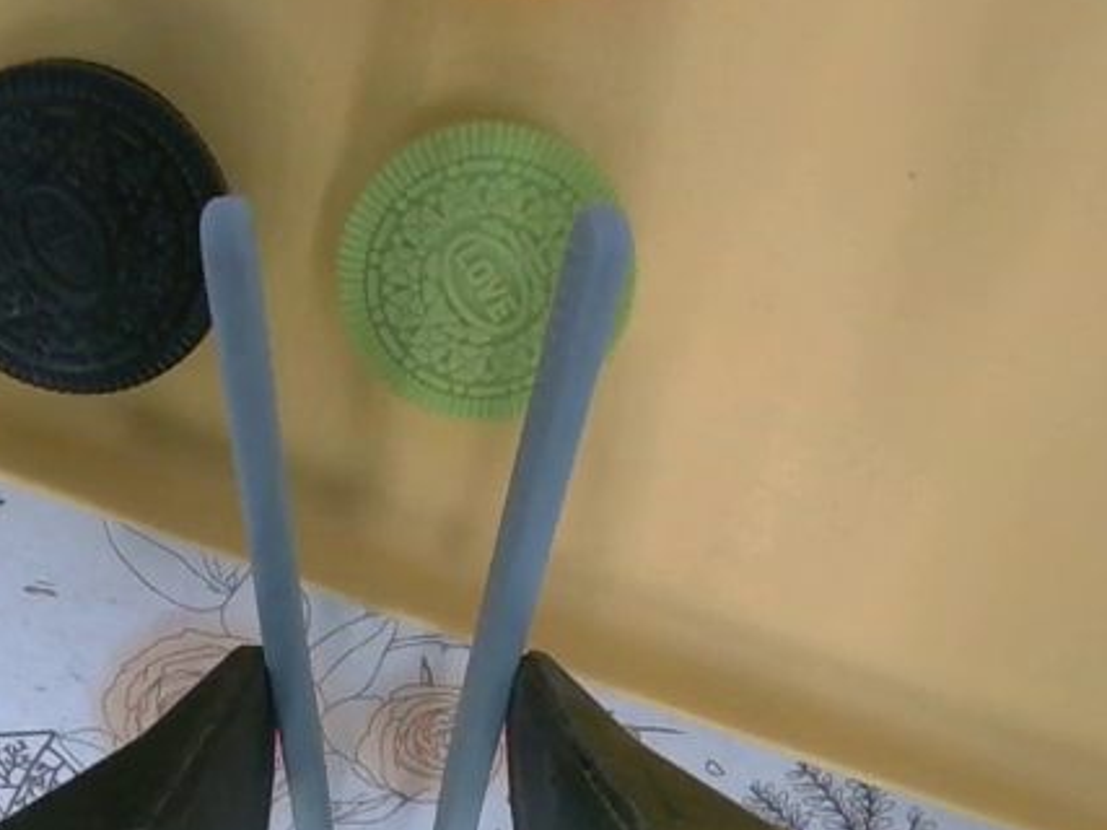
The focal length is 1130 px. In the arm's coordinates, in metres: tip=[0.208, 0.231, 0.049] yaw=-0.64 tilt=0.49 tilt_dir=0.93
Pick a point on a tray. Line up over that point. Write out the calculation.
Tray: at (1022, 527)
Spot straight below the gripper: (393, 550)
Gap right in the picture ≈ 0.107 m
Gap up in the picture ≈ 0.002 m
Picture right, in the arm's axes = (cos(yaw), sin(yaw)) = (cos(-0.64), sin(-0.64)) = (0.802, -0.597)
Picture up, in the arm's axes = (-sin(yaw), cos(yaw)) = (0.597, 0.802)
Move = gap right × picture right + gap up × picture up = 0.107 × (0.802, -0.597) + 0.002 × (0.597, 0.802) = (0.087, -0.062) m
Target = tip + move = (0.208, 0.231) + (0.087, -0.062) = (0.295, 0.169) m
Length of the move = √(0.087² + (-0.062)²) = 0.107 m
Lined up to begin with (within 0.02 m)? 0.107 ≥ 0.02, so no
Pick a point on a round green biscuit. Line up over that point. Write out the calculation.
Round green biscuit: at (473, 198)
Spot straight below the gripper: (393, 550)
Gap right in the picture ≈ 0.012 m
Gap up in the picture ≈ 0.058 m
Picture right, in the arm's axes = (cos(yaw), sin(yaw)) = (cos(-0.64), sin(-0.64)) = (0.802, -0.597)
Picture up, in the arm's axes = (-sin(yaw), cos(yaw)) = (0.597, 0.802)
Move = gap right × picture right + gap up × picture up = 0.012 × (0.802, -0.597) + 0.058 × (0.597, 0.802) = (0.044, 0.039) m
Target = tip + move = (0.208, 0.231) + (0.044, 0.039) = (0.252, 0.270) m
Length of the move = √(0.044² + 0.039²) = 0.059 m
Lined up to begin with (within 0.02 m)? 0.059 ≥ 0.02, so no
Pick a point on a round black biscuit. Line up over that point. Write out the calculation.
Round black biscuit: at (60, 172)
Spot straight below the gripper: (393, 550)
Gap right in the picture ≈ -0.045 m
Gap up in the picture ≈ 0.062 m
Picture right, in the arm's axes = (cos(yaw), sin(yaw)) = (cos(-0.64), sin(-0.64)) = (0.802, -0.597)
Picture up, in the arm's axes = (-sin(yaw), cos(yaw)) = (0.597, 0.802)
Move = gap right × picture right + gap up × picture up = -0.045 × (0.802, -0.597) + 0.062 × (0.597, 0.802) = (0.001, 0.077) m
Target = tip + move = (0.208, 0.231) + (0.001, 0.077) = (0.209, 0.308) m
Length of the move = √(0.001² + 0.077²) = 0.077 m
Lined up to begin with (within 0.02 m)? 0.077 ≥ 0.02, so no
